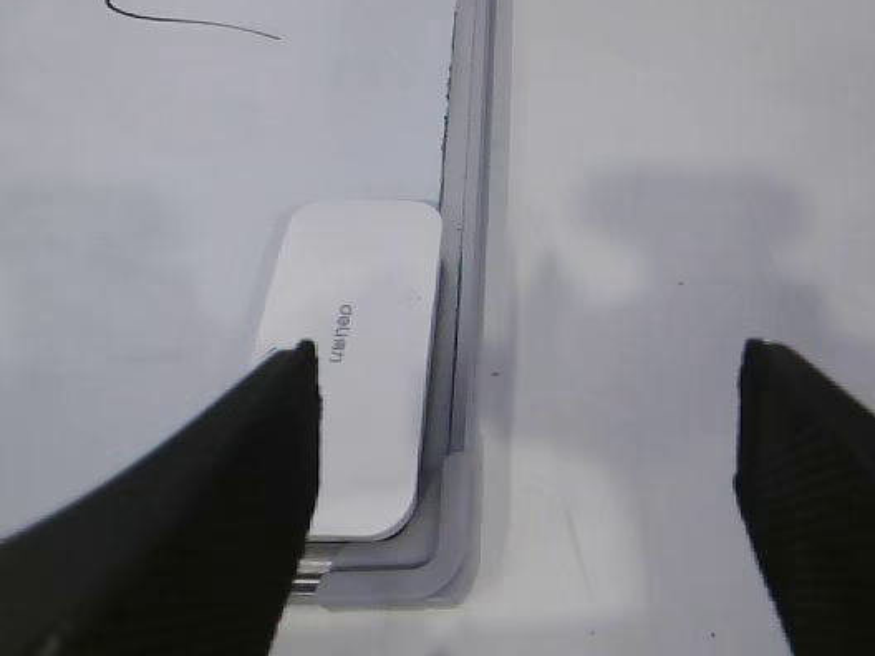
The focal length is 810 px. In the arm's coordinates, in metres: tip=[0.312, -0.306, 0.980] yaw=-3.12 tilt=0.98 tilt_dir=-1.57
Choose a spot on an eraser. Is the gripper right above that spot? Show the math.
Eraser: pixel (357, 358)
Where the gripper would land: (504, 589)
Gap right in the image ≈ -0.052 m
Gap up in the image ≈ 0.069 m
Image right, in the arm's axes = (cos(yaw), sin(yaw)) = (cos(-3.12), sin(-3.12)) = (-1.000, -0.022)
Image up, in the arm's axes = (-sin(yaw), cos(yaw)) = (0.022, -1.000)
Move = gap right × image right + gap up × image up = -0.052 × (-1.000, -0.022) + 0.069 × (0.022, -1.000) = (0.054, -0.068) m
Target = tip + move = (0.312, -0.306) + (0.054, -0.068) = (0.366, -0.374) m
Distance to move = √(0.054² + (-0.068)²) = 0.087 m
Lined up (within 0.02 m)? 0.087 ≥ 0.02, so no
